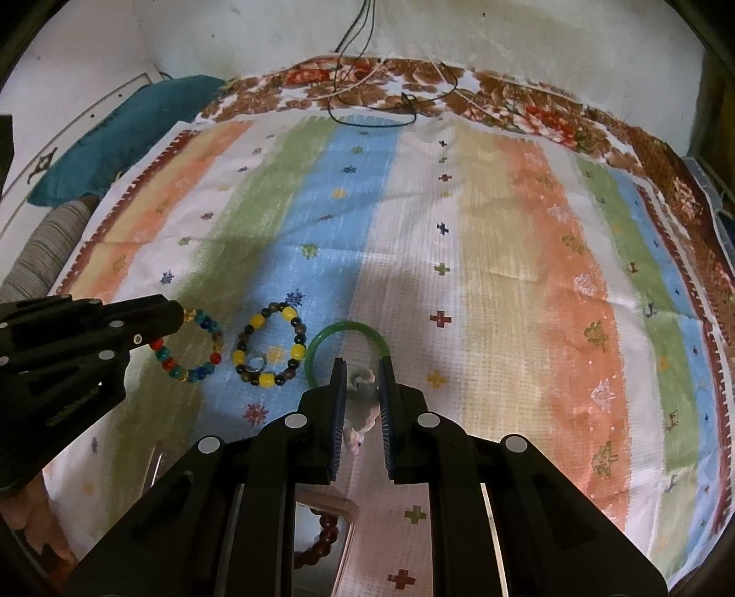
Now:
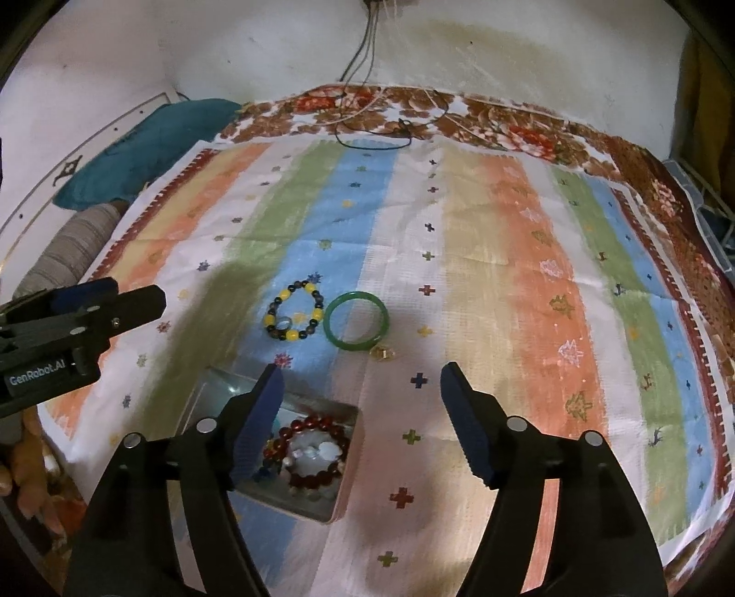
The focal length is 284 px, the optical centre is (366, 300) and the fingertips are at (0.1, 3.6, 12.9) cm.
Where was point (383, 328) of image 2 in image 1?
[382, 374]
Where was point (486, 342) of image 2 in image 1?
[512, 392]
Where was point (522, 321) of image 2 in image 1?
[554, 358]
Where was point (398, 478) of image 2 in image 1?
[399, 560]
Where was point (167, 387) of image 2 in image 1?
[129, 437]
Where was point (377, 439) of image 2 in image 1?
[374, 517]
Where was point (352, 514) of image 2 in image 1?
[345, 592]
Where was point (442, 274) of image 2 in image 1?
[460, 295]
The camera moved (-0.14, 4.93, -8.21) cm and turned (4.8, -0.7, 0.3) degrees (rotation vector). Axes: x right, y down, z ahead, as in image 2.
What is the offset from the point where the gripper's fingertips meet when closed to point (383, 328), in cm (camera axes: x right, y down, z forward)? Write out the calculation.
In image 1: (382, 374)
Lens distortion: small
Corrected for the turn = (382, 374) rotated by (-4.8, 0.7, -0.3) degrees = (386, 400)
Disparity in y = 400 - 328 = 72 px
Pixels from centre = 400 - 300 = 100 px
Depth = (focal length * move down - pixels from centre * move ahead) / disparity = (284 * 4.93 - 100 * (-8.21)) / 72 = (1400.12 - (-821)) / 72 = 2221.12 / 72 = 30.8 cm
Right of the camera = (x - centre x) * depth / focal length = (383 - 366) * 30.8 / 284 = 1.8 cm
Down from the camera = (y - centre y) * depth / focal length = (328 - 300) * 30.8 / 284 = 3.0 cm
Offset = (right, down, depth) - fingertips = (1.8, 3.0, 30.8) - (0.1, 3.6, 12.9) = (1.7, -0.6, 17.9) cm
Between the fingers? no
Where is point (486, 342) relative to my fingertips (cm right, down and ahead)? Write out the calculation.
In image 1: (512, 392)
Lens distortion: too large to triangulate
Depth: about 28.5 cm
Right of the camera: about 12.9 cm
Down from the camera: about 4.6 cm
Offset = (right, down, depth) - fingertips = (12.9, 4.6, 28.5) - (0.1, 3.6, 12.9) = (12.8, 1.0, 15.6) cm
Between the fingers? no
